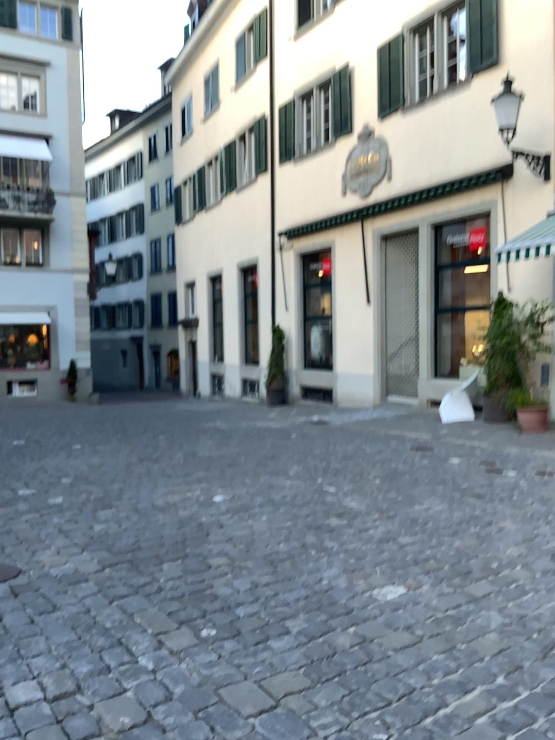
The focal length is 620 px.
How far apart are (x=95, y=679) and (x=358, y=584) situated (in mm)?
1460

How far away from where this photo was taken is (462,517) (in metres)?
4.46

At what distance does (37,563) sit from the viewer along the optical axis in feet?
11.7

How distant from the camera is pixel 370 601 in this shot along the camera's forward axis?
308 cm

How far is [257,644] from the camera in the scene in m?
2.64

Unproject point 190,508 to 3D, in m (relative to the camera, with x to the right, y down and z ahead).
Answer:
(-0.65, 1.11, 4.72)

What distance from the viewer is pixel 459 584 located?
330 cm

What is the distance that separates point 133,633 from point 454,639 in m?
1.40

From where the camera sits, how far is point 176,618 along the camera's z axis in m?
2.88

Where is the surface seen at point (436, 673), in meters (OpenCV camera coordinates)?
(0.63, 1.22, 2.43)

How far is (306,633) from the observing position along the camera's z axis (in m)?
2.74

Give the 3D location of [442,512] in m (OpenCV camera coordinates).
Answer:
(1.23, 1.11, 4.60)

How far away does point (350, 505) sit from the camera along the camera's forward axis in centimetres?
478

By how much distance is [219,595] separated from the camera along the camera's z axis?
3143mm
